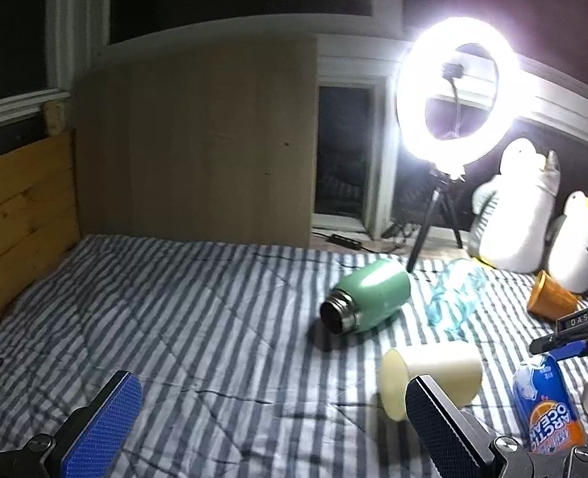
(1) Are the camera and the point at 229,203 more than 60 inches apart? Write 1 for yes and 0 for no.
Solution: 0
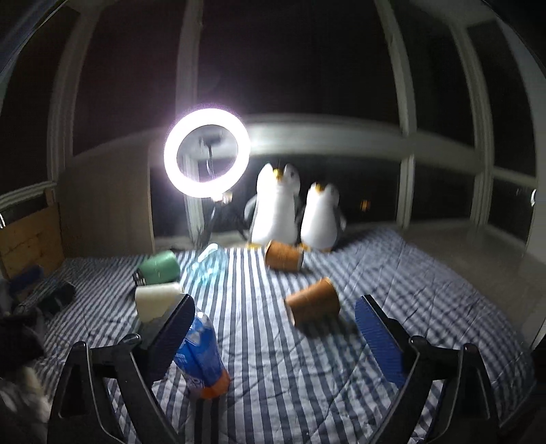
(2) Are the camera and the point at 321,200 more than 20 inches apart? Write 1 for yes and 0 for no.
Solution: 1
